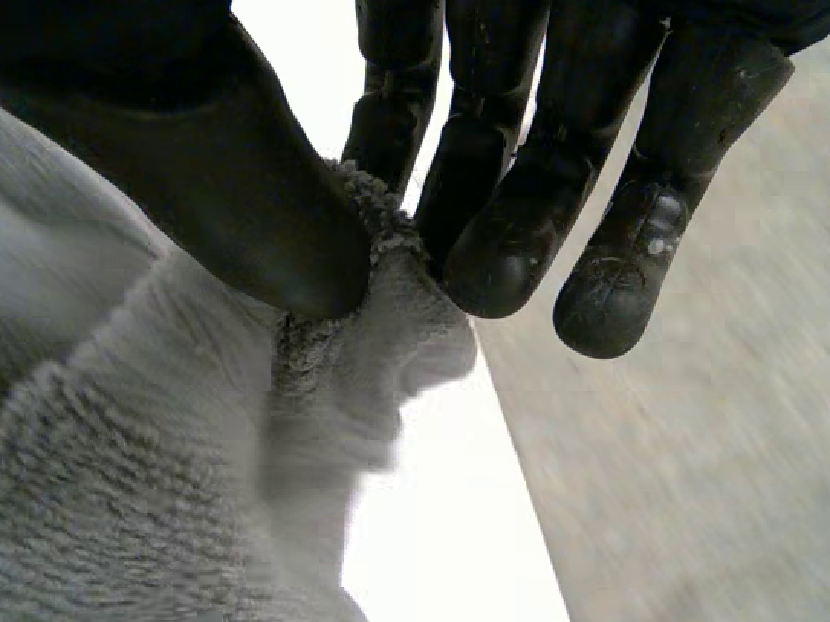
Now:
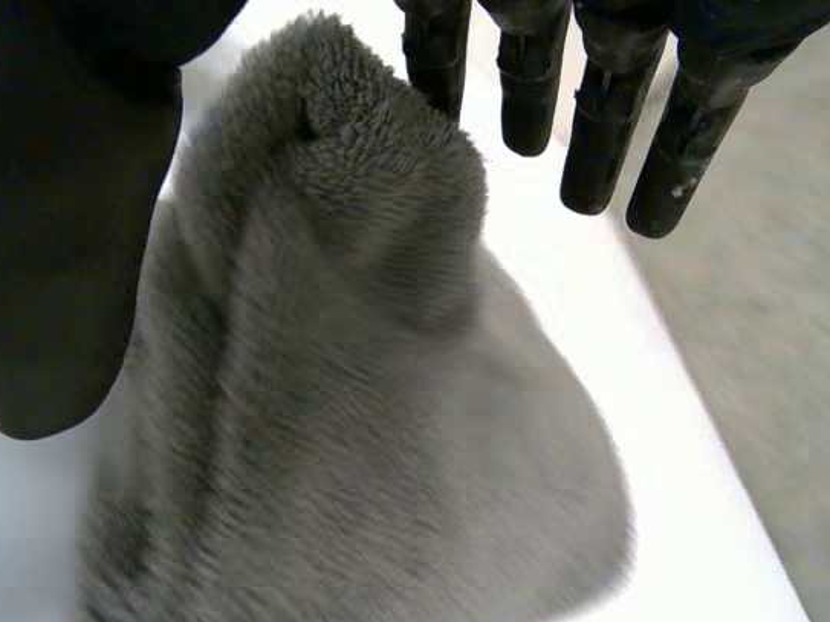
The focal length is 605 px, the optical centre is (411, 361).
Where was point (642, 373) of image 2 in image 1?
[460, 446]
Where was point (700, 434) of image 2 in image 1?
[515, 516]
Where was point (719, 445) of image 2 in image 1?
[534, 526]
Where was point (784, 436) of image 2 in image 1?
[598, 522]
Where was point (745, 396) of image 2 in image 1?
[565, 475]
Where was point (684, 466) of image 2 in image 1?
[490, 558]
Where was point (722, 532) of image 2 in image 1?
out of view
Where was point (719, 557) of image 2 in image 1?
out of view
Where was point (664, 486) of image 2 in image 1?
[463, 587]
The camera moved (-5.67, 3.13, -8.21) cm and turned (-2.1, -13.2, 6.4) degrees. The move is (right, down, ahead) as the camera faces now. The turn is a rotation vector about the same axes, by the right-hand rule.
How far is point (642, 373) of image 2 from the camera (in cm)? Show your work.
Same point in image 1: (460, 446)
Lens distortion: small
With the camera's turn undone = (460, 446) rotated by (2.1, 13.2, -6.4) degrees = (613, 413)
Disparity in y = 413 - 373 = 40 px
Pixels from centre = 413 - 361 = 52 px
Depth = (focal length * move down - pixels from centre * move ahead) / disparity = (605 * 3.13 - 52 * (-8.21)) / 40 = (1893.65 - (-426.92)) / 40 = 2320.57 / 40 = 58.0 cm
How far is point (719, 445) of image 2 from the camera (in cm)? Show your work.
Same point in image 1: (534, 526)
Lens distortion: small
With the camera's turn undone = (534, 526) rotated by (2.1, 13.2, -6.4) degrees = (705, 491)
Disparity in y = 491 - 445 = 46 px
Pixels from centre = 491 - 361 = 130 px
Depth = (focal length * move down - pixels from centre * move ahead) / disparity = (605 * 3.13 - 130 * (-8.21)) / 46 = (1893.65 - (-1067.3)) / 46 = 2960.95 / 46 = 64.4 cm
